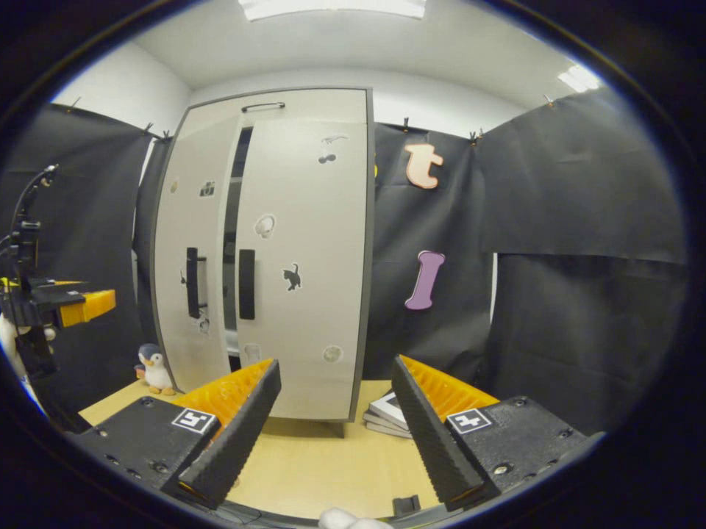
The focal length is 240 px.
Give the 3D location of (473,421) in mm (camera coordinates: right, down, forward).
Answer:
(49, 68, 63)

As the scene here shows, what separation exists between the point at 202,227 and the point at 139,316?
3.670 ft

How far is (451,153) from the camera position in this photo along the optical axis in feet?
3.24

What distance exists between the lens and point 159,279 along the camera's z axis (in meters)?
0.41

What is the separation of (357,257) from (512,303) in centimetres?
77.7

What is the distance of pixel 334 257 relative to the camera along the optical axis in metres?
0.45

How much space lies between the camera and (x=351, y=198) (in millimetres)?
447

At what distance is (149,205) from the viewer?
90.6 centimetres

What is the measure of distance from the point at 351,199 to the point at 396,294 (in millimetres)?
667

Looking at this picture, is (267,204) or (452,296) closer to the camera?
(267,204)

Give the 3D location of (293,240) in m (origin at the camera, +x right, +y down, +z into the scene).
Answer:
(-0.114, -0.053, 0.439)

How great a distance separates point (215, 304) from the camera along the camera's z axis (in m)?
0.40

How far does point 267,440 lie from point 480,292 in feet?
3.69

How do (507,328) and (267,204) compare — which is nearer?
(267,204)

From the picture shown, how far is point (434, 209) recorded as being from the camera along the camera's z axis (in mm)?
1009

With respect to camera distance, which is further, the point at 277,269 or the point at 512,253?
the point at 512,253

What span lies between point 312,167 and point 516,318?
0.95m

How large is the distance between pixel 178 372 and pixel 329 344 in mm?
430

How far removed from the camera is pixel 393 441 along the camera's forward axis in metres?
0.54

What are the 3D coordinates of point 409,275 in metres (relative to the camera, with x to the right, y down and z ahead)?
(0.248, 0.052, 1.011)

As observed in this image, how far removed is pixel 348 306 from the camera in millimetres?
460
